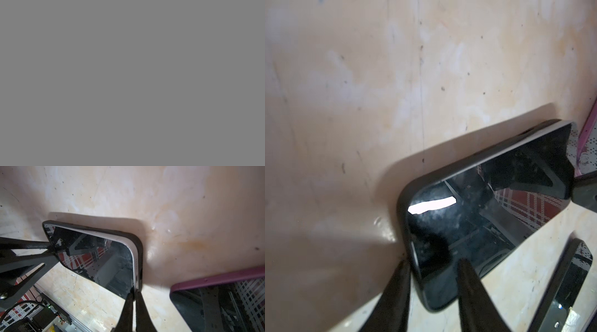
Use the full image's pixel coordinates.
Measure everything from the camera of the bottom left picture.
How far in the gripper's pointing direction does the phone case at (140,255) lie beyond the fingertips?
1.0 cm.
